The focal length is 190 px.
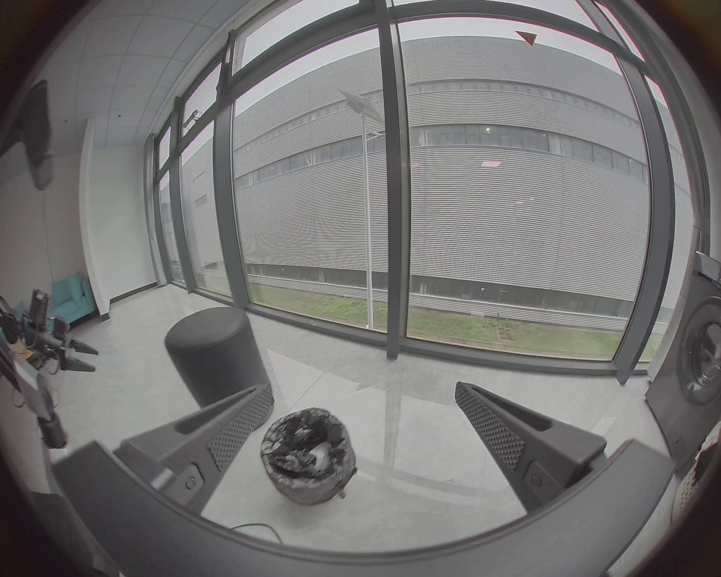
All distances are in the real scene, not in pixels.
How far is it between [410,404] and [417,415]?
0.205ft

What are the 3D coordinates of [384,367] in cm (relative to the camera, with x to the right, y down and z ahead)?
(13.3, 41.7, 97.0)

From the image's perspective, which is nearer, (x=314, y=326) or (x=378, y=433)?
(x=378, y=433)

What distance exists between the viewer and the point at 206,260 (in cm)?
189.2

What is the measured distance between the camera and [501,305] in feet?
2.75

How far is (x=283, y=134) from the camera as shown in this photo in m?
1.01

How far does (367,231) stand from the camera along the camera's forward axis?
1.01 meters

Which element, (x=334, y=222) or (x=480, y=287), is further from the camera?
(x=334, y=222)

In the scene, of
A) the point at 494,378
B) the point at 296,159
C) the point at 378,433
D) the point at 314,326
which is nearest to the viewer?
the point at 378,433

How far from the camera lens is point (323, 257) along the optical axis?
3.910ft

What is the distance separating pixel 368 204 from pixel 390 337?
2.327 ft

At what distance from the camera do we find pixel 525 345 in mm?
842

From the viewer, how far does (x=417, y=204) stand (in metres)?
0.85

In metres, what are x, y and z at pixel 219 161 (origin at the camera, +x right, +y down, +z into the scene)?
(-1.158, -1.051, 1.201)

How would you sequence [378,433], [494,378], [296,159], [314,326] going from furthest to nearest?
[314,326] → [296,159] → [494,378] → [378,433]

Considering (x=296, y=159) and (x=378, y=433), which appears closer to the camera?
(x=378, y=433)

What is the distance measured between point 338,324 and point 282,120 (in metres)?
1.45

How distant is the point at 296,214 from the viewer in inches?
45.96

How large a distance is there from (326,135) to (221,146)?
104.8 centimetres

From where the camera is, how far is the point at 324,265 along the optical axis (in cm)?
121.2

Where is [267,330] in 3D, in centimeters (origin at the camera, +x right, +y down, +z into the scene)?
(-68.8, 31.2, 135.8)

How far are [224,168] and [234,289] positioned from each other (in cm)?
106.4

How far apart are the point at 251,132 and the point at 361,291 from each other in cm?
146.2
